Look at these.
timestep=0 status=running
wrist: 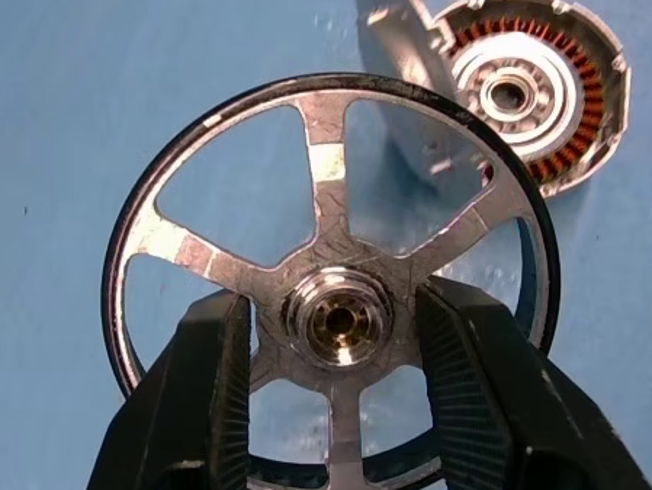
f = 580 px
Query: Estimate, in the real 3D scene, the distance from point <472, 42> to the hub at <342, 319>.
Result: 0.178 m
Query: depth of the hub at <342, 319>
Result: 0.104 m
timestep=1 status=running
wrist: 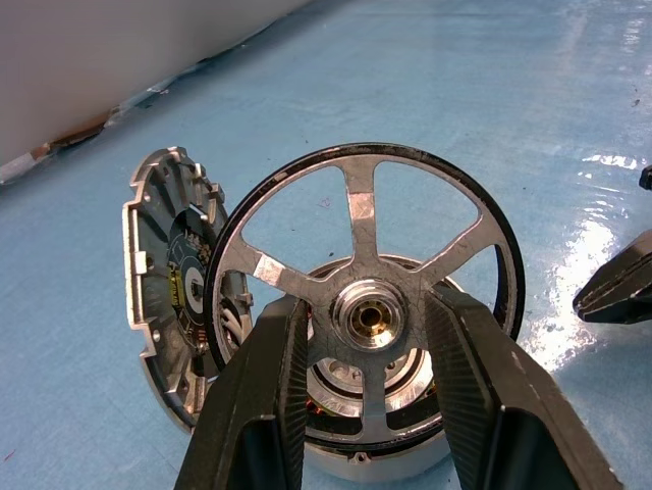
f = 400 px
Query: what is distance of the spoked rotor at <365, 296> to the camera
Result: 0.096 m
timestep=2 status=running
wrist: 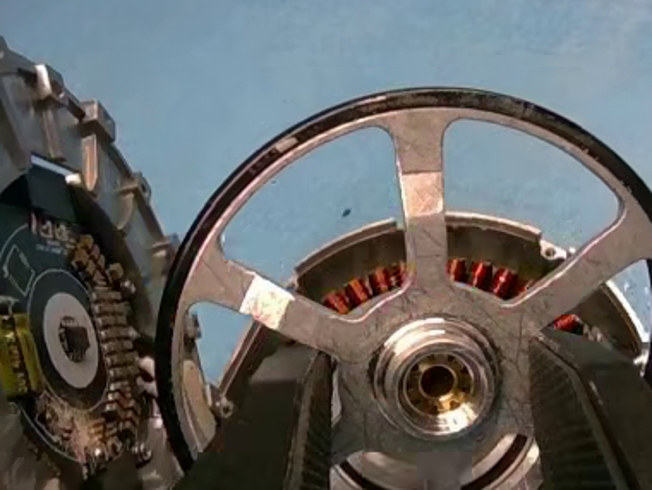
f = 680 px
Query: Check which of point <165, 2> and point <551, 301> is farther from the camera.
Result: Point <165, 2>
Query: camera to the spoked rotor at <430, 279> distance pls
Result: 0.096 m
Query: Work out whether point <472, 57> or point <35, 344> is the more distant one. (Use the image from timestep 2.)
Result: Point <472, 57>
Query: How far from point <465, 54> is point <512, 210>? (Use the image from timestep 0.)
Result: 0.154 m
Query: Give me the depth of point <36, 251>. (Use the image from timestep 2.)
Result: 0.120 m
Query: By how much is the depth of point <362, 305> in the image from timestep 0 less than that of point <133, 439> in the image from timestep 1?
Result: 0.099 m
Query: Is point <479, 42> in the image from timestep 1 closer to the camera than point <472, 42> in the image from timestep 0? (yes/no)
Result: No
